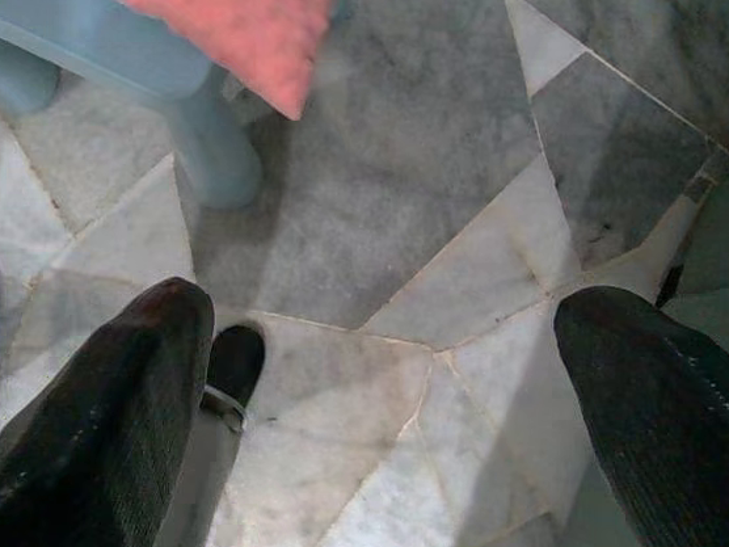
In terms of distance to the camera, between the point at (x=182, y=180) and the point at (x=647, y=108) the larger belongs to the point at (x=647, y=108).
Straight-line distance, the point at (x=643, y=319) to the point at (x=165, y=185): 61.6 cm.
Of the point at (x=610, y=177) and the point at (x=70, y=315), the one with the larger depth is the point at (x=610, y=177).
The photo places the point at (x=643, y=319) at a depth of 8.3 cm.
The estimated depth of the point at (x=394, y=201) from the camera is 66.4 cm.
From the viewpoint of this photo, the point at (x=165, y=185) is 62.1 cm away.
